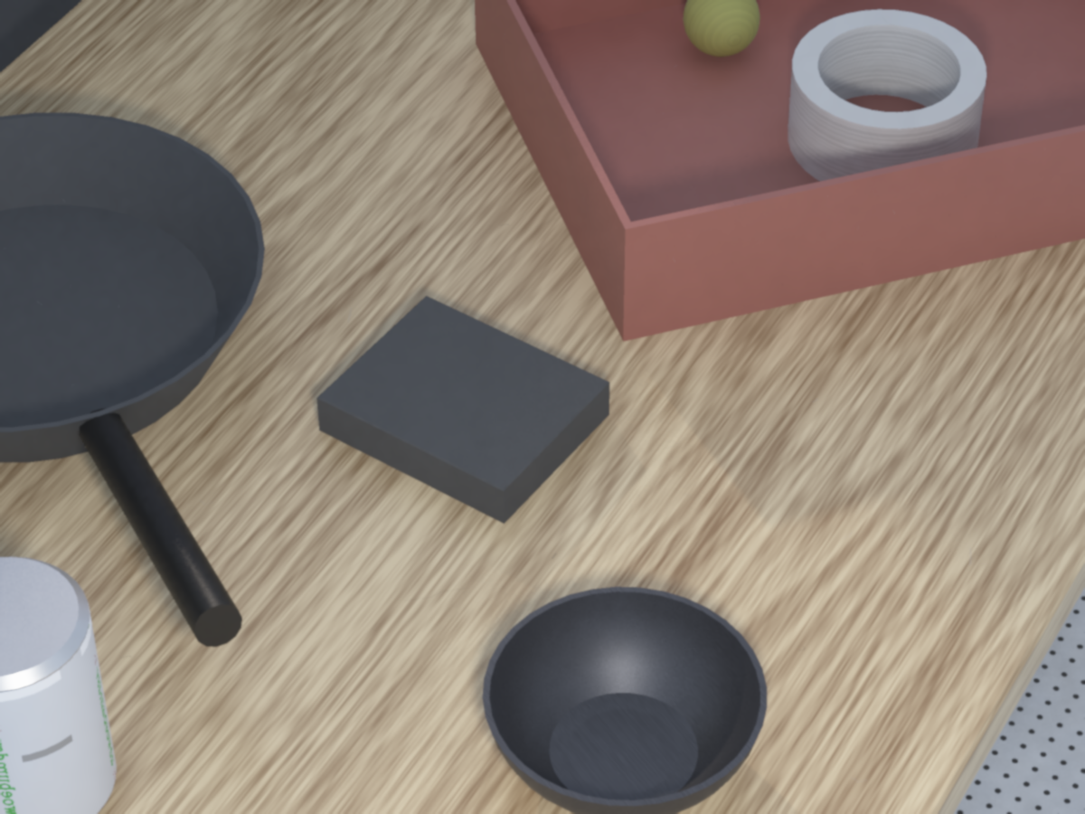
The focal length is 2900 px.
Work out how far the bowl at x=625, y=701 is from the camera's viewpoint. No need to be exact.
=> 129 cm
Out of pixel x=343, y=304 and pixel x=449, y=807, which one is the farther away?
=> pixel x=343, y=304
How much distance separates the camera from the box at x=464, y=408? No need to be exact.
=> 140 cm
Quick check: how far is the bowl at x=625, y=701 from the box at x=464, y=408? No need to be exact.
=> 18 cm
